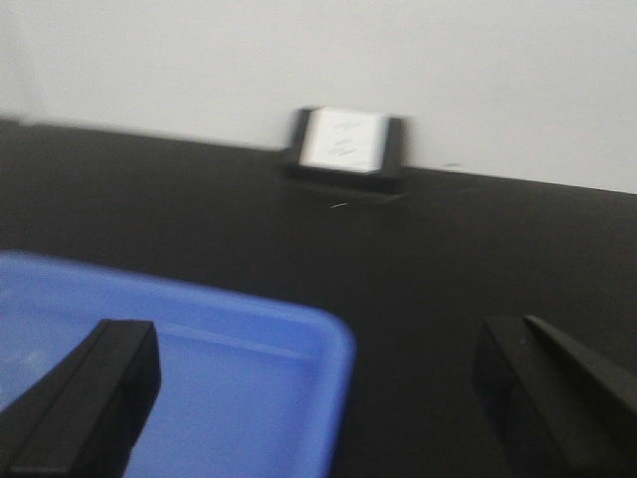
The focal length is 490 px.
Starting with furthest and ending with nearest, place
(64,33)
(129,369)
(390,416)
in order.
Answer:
(64,33), (390,416), (129,369)

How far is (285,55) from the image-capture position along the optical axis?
2.062ft

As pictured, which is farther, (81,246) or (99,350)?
(81,246)

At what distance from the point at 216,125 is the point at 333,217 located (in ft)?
0.85

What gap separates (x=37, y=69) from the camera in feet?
2.42

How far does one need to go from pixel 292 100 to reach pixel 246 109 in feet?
0.23

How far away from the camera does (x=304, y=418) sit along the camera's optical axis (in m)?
0.33

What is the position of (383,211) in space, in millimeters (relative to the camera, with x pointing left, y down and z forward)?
(-75, -13, 569)

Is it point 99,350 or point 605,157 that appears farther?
point 605,157

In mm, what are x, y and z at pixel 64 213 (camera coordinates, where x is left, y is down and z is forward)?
(285, -10, 555)

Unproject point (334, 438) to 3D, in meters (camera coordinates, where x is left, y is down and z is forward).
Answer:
(-0.011, 0.142, 0.324)

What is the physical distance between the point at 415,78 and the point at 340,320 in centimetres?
33.2

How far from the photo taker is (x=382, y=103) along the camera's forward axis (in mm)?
627

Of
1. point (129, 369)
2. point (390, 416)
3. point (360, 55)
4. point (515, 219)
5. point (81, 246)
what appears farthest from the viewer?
point (360, 55)

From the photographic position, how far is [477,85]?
0.59m

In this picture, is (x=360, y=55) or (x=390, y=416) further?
(x=360, y=55)

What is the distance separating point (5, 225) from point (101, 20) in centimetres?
31.3

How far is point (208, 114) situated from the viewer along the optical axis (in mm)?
701

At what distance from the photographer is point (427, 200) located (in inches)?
23.34

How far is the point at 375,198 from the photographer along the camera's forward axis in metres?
0.59

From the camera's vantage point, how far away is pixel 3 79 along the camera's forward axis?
0.76 meters

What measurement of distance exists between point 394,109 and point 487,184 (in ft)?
0.50

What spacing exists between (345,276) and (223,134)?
1.130 ft
